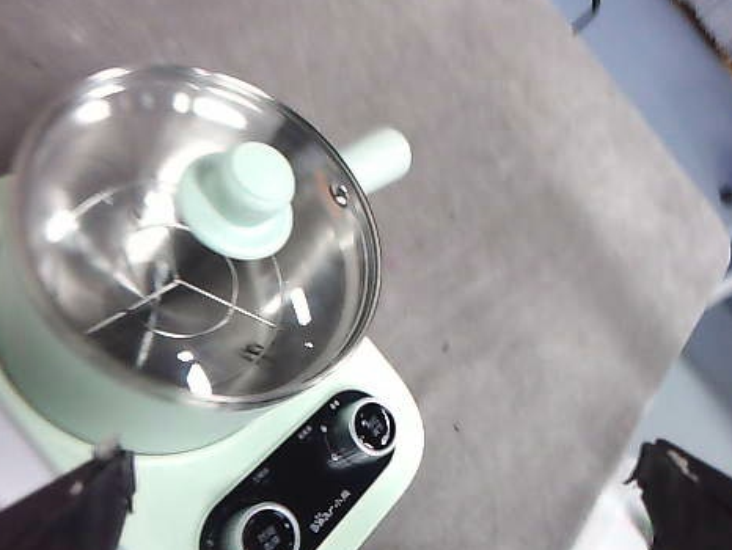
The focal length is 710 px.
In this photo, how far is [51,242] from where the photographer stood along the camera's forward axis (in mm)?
279

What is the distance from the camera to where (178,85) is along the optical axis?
0.329 metres

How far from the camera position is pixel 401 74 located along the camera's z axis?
2.128 ft

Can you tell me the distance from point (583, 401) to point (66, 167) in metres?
0.449

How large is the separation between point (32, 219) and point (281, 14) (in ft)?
1.268

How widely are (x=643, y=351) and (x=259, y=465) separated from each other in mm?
437

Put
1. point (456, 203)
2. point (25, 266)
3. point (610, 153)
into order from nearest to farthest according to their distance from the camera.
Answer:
point (25, 266), point (456, 203), point (610, 153)

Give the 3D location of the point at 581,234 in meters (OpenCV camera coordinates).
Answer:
(0.210, -0.039, 0.689)

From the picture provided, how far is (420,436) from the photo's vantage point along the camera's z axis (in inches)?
16.66

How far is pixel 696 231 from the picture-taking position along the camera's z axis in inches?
31.82

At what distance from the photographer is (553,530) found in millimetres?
516

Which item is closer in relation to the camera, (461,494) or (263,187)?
(263,187)

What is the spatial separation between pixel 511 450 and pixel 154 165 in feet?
1.102

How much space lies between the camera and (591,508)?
545 millimetres

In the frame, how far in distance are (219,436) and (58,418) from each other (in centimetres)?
7.0

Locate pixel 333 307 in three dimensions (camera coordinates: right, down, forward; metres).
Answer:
(-0.015, 0.015, 0.331)

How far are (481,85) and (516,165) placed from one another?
0.300 feet

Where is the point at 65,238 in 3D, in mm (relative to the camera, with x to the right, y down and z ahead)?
(-119, -14, 288)

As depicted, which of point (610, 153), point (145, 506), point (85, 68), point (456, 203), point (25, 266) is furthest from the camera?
point (610, 153)

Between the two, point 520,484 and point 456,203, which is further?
point 456,203

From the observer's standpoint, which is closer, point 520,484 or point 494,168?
point 520,484

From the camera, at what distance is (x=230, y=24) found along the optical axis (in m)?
0.566

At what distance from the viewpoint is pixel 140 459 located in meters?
0.336
